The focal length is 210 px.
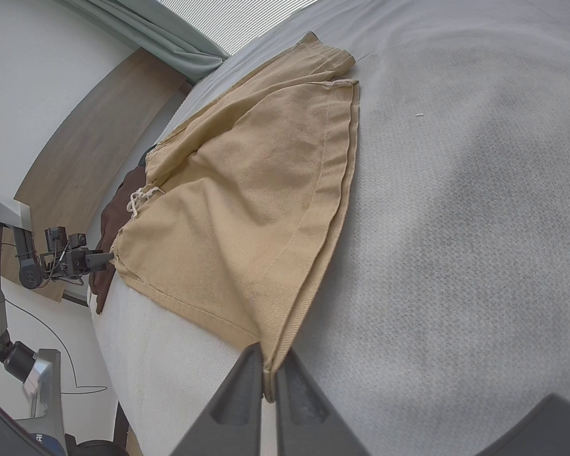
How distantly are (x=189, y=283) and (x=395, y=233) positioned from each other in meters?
0.16

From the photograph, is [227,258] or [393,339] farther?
[227,258]

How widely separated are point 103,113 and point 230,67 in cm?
73.7

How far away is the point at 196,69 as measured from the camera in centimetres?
99.2

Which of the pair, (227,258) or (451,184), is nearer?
(451,184)

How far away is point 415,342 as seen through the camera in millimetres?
68

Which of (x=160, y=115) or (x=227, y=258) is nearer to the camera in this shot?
(x=227, y=258)

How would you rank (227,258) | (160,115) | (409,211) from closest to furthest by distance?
(409,211)
(227,258)
(160,115)

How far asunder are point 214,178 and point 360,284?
0.557ft

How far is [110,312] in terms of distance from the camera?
316 mm

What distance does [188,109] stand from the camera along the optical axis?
2.349 feet

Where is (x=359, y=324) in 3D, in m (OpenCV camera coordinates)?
(0.034, 0.043, 0.085)

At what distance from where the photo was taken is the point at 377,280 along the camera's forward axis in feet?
0.29

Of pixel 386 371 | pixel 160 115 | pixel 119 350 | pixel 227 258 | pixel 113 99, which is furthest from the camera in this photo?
pixel 160 115

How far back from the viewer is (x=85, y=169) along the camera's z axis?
0.69 m

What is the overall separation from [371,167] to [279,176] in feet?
0.20

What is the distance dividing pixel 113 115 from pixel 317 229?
129.1 cm

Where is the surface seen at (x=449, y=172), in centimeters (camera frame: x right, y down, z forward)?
(8.3, -2.8, 8.7)

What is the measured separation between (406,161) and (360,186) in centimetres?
3.0

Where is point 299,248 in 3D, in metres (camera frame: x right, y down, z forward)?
(0.008, 0.010, 0.106)

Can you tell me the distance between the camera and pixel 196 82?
3.636 feet

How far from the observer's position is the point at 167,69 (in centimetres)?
102.2

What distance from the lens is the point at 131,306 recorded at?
0.25 metres
